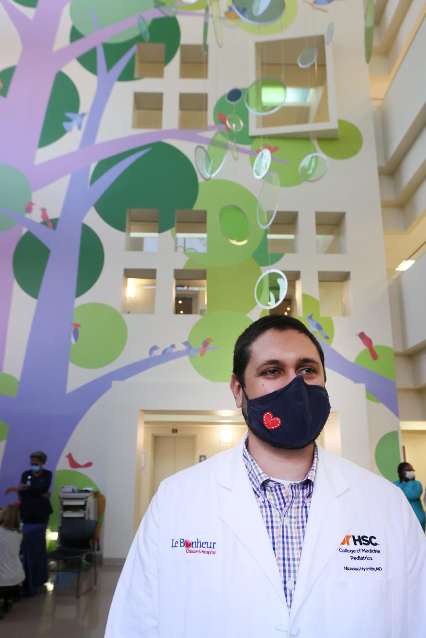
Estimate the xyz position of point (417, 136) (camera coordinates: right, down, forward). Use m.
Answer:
(4.18, -3.72, 10.00)

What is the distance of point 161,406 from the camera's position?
8797mm

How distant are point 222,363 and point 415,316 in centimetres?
396

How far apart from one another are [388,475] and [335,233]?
5352mm

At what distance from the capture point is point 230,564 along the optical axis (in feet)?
4.61

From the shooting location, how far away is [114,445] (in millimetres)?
8545

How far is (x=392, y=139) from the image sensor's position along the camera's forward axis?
10.8 meters

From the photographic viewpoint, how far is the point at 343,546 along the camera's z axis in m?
1.42

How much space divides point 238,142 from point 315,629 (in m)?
10.5

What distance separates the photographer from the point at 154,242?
33.9 feet

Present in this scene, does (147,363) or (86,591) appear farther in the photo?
(147,363)

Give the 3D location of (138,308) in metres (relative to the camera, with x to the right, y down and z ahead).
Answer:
(-1.62, -0.23, 10.58)

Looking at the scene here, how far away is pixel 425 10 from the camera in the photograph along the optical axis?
9.70 meters

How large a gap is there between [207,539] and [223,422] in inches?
326

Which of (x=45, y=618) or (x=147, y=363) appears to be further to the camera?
(x=147, y=363)

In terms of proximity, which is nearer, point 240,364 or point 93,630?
point 240,364

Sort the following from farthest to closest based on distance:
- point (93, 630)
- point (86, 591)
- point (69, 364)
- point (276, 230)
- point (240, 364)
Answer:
point (276, 230) > point (69, 364) > point (86, 591) > point (93, 630) > point (240, 364)

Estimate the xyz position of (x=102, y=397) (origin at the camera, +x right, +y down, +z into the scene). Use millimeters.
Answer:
(-2101, 1502, 9129)

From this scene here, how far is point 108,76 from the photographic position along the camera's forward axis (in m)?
11.1

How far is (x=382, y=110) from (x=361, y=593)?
1208 centimetres

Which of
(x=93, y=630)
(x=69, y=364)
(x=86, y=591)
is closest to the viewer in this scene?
(x=93, y=630)

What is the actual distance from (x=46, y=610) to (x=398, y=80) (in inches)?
451

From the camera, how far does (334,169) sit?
10661mm
